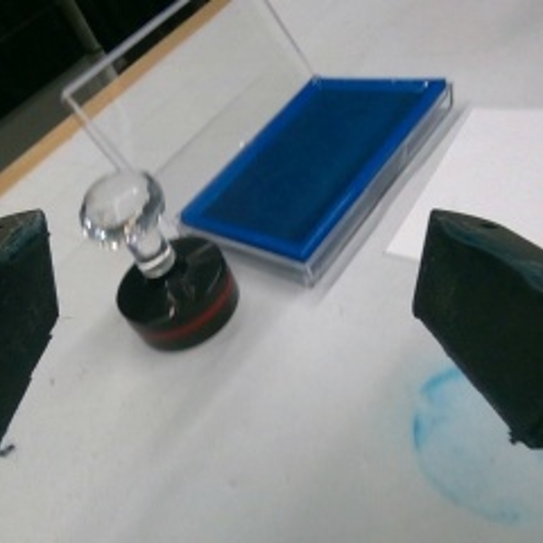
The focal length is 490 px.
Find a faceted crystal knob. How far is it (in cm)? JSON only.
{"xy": [121, 209], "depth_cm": 18.3}
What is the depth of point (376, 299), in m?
0.197
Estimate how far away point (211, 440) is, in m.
0.184
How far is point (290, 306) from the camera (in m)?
0.212
